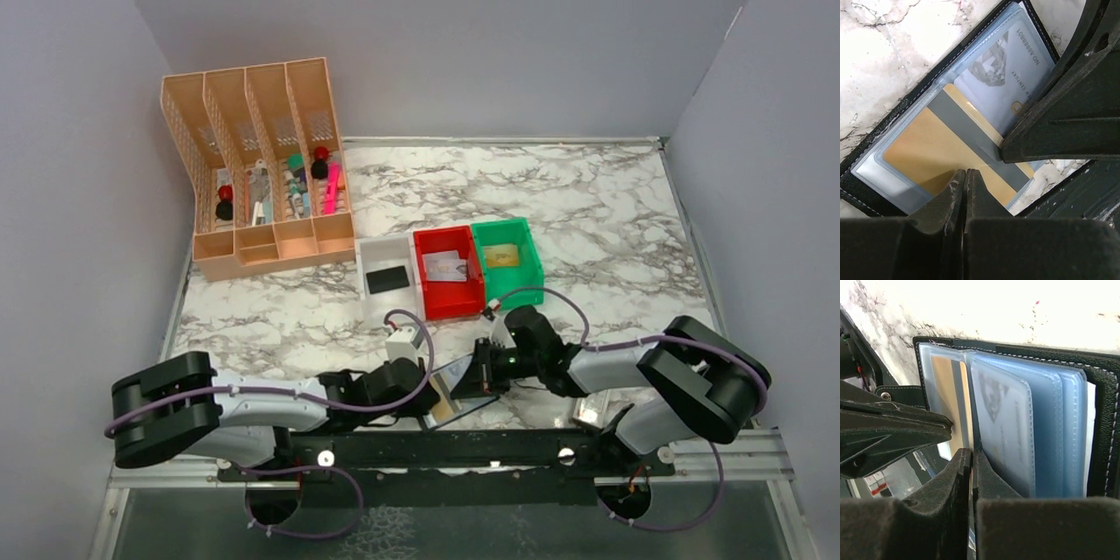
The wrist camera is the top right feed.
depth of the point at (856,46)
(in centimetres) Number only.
11.9
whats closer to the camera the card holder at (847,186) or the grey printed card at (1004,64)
card holder
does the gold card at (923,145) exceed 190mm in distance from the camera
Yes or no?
no
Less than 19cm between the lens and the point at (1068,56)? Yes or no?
yes
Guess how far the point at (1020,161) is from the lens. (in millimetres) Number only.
152
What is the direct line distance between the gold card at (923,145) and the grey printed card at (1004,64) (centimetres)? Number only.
7.3
